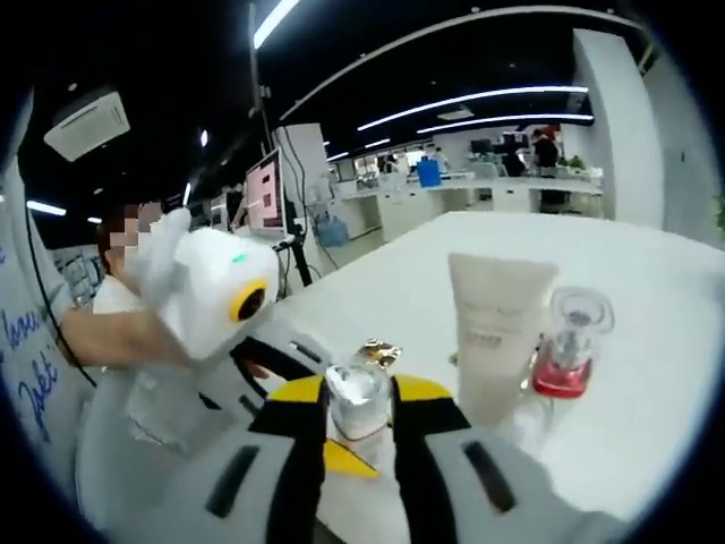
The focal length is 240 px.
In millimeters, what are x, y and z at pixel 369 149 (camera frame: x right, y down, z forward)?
(223, -2806, 5020)

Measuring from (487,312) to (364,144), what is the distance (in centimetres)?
562.4

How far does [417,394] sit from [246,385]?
10.1 cm

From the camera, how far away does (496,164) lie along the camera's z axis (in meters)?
2.847

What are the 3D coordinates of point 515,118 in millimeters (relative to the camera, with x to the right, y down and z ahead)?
(3295, -3206, 3448)

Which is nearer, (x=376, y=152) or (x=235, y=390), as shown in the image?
(x=235, y=390)

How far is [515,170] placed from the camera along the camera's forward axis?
10.096ft

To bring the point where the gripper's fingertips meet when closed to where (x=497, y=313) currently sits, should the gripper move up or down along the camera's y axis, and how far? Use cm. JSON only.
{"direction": "up", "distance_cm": 3.3}

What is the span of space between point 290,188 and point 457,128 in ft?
12.619

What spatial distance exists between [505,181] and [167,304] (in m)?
2.927

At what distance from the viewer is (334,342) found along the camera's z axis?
375 mm

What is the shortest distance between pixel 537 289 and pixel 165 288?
7.10 inches

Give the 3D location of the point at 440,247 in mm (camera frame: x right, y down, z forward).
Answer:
(235, -66, 671)

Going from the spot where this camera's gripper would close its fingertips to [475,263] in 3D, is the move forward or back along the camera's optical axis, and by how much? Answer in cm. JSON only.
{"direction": "back", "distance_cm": 1.8}

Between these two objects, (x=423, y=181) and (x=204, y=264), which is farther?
(x=423, y=181)

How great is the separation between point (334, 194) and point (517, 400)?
3.961m

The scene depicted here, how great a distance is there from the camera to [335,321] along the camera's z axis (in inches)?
17.15

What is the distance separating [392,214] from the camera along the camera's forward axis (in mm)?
2968

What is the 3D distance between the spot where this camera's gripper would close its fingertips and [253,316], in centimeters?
8.0

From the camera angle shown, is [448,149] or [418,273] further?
[448,149]

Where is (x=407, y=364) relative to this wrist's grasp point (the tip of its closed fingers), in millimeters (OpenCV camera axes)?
(51, 70, 166)

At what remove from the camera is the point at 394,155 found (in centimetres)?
489.9

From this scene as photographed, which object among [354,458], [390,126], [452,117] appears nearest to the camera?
[354,458]

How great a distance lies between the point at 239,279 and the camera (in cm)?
10.3

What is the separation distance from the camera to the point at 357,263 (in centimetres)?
70.2

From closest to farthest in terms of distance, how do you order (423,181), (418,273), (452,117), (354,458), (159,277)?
(159,277) → (354,458) → (418,273) → (423,181) → (452,117)

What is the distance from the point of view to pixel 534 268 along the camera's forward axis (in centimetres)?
8.9
